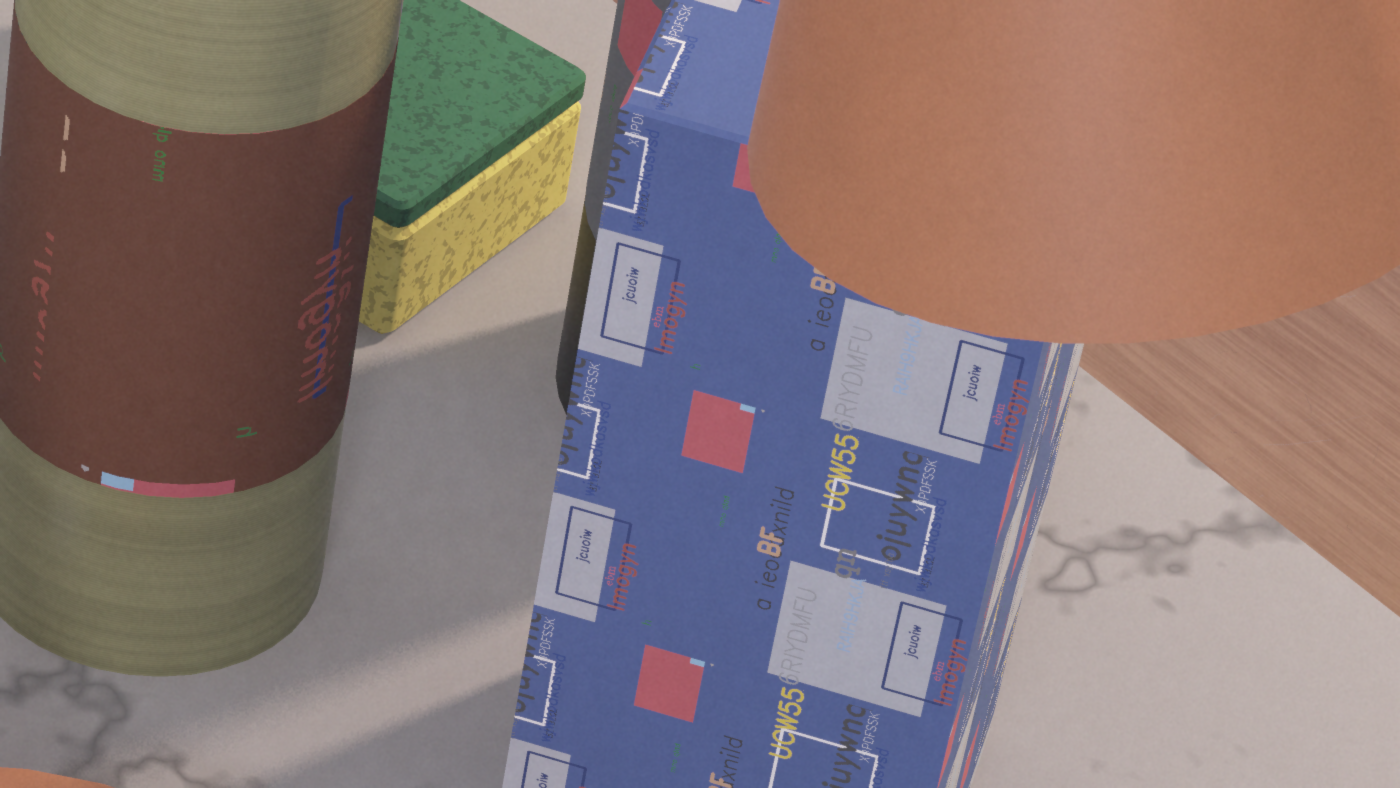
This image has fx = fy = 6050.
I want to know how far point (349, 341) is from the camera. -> Approx. 977mm.
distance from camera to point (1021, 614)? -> Approx. 1039mm.
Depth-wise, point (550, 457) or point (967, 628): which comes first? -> Point (967, 628).
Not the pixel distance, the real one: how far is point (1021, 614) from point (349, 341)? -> Approx. 136mm.
